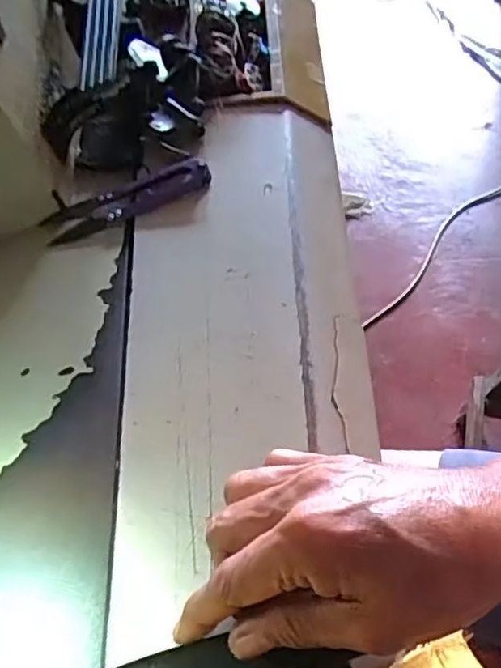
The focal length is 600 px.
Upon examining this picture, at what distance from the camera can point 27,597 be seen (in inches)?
10.72

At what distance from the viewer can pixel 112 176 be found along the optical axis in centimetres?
40.8

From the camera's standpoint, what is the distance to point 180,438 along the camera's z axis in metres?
0.302

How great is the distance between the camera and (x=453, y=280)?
1.255 metres

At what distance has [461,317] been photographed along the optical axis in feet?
3.922

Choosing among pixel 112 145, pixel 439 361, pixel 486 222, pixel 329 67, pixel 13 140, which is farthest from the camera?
pixel 329 67

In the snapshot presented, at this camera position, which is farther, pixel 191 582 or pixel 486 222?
pixel 486 222

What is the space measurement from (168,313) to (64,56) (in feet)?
0.651

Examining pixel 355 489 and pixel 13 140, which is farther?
pixel 13 140

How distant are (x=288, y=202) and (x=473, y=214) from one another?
3.662 ft

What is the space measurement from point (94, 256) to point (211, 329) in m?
0.089

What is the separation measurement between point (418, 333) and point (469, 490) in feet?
3.362

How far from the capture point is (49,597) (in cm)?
27.0

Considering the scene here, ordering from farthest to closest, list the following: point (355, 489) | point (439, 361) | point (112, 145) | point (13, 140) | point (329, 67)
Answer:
point (329, 67) → point (439, 361) → point (112, 145) → point (13, 140) → point (355, 489)

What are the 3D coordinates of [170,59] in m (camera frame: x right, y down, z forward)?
(-0.047, -0.184, 0.451)

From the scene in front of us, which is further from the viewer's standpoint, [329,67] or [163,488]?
[329,67]

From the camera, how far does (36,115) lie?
1.245 ft

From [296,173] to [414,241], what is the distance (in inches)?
39.29

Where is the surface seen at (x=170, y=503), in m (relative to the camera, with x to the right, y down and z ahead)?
(-0.034, 0.080, 0.284)

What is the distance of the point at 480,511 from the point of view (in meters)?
0.191

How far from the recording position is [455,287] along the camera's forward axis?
124.2 cm

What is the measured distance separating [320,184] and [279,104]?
0.066m

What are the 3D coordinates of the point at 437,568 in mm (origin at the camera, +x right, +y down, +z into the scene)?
(63, 79, 185)
